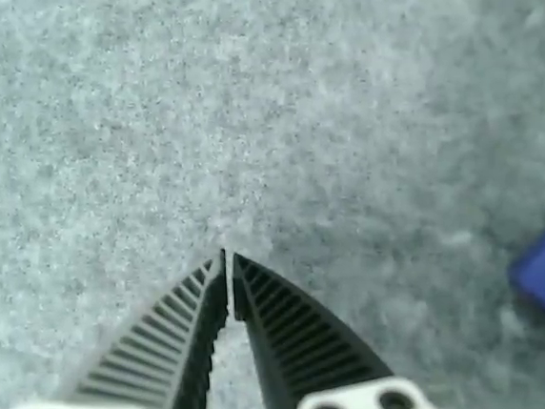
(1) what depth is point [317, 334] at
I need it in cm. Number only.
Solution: 9.3
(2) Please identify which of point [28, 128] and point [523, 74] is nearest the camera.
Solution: point [523, 74]
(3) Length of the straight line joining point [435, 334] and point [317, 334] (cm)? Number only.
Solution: 5.2
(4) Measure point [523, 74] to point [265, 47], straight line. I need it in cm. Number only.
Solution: 7.8
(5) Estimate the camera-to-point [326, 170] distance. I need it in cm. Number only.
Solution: 13.7
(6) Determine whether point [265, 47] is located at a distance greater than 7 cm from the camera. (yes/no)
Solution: Yes
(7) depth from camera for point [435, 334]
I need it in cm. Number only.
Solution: 12.7
